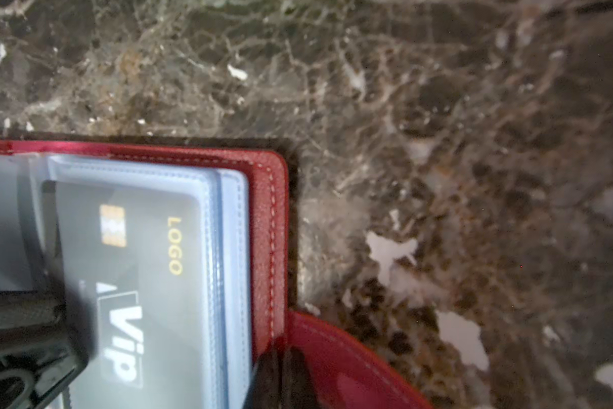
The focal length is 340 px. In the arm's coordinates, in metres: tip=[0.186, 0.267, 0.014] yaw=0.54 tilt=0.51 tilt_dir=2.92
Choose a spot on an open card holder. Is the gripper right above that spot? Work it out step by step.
Open card holder: at (268, 227)
Where the gripper would land: (280, 357)
Error right in the picture ≈ -0.001 m
Error up in the picture ≈ 0.038 m
Picture right, in the arm's axes = (cos(yaw), sin(yaw)) = (cos(0.54), sin(0.54)) = (0.858, 0.514)
Picture up, in the arm's axes = (-sin(yaw), cos(yaw)) = (-0.514, 0.858)
Move = error right * picture right + error up * picture up = -0.001 * (0.858, 0.514) + 0.038 * (-0.514, 0.858) = (-0.020, 0.032) m
New position = tip + move = (0.186, 0.267) + (-0.020, 0.032) = (0.166, 0.299) m
Length of the move = sqrt((-0.020)^2 + 0.032^2) = 0.038 m
Lined up (within 0.02 m)? 0.038 >= 0.02, so no
